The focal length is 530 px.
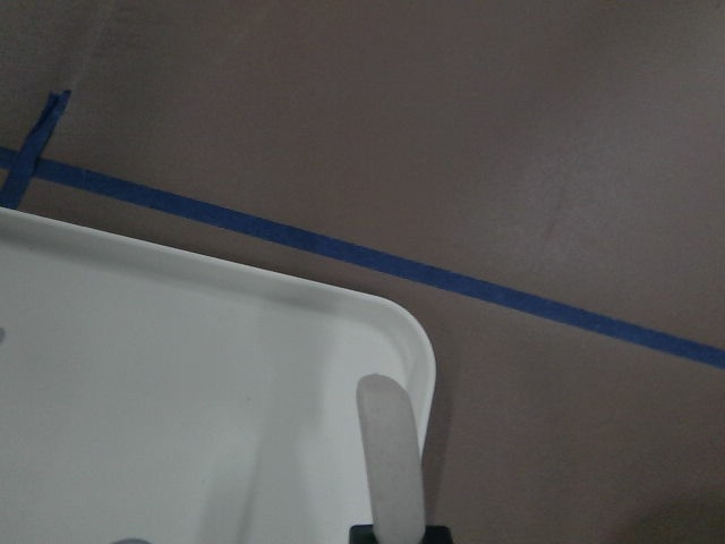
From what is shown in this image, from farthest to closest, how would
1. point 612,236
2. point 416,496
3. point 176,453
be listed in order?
1. point 612,236
2. point 176,453
3. point 416,496

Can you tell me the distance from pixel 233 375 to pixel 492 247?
140mm

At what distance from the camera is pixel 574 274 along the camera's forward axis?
27.0 centimetres

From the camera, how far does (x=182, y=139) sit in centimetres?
25.5

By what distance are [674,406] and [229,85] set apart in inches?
10.78

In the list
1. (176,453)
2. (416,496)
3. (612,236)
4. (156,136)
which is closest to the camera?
(416,496)

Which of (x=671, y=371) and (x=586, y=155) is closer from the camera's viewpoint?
(x=671, y=371)

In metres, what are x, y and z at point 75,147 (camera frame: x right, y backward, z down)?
(-0.135, -0.246, -0.060)

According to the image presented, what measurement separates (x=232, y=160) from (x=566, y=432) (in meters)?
0.206

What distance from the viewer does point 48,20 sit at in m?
0.259

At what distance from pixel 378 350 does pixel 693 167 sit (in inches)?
8.33

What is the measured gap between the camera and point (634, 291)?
0.895 feet

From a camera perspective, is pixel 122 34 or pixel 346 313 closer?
pixel 346 313

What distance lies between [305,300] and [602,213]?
0.543 feet

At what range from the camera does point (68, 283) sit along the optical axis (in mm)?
230

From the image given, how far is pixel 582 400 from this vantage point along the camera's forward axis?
254 mm

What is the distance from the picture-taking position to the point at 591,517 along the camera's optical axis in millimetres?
241

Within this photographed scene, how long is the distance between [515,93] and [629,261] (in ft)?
0.359

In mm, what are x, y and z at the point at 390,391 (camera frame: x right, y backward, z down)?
(8, -147, 32)

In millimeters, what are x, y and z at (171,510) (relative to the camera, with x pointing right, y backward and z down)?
(-78, -214, 96)

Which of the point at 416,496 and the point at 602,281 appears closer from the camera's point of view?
the point at 416,496

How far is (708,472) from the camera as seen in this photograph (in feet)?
0.836

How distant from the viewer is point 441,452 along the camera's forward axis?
237mm
